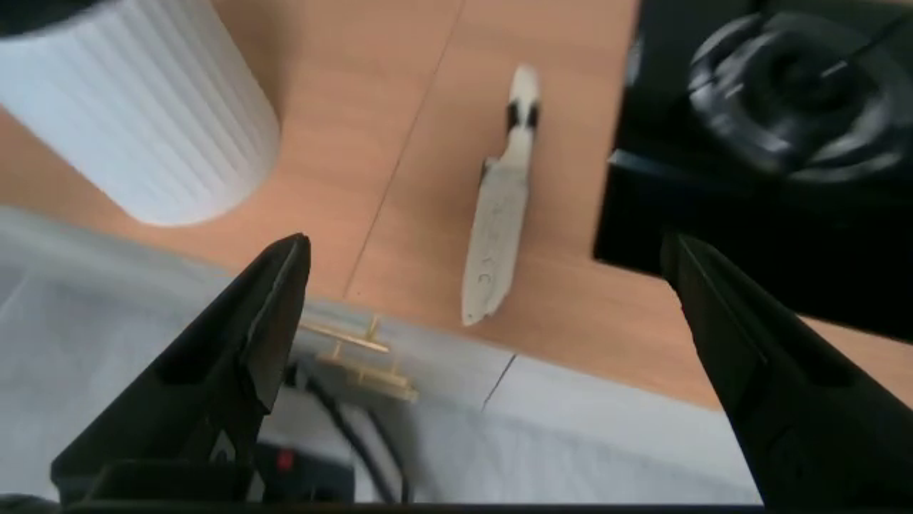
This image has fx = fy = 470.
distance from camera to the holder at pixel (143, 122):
31 cm
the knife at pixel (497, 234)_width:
4 cm
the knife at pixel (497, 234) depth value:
38 cm
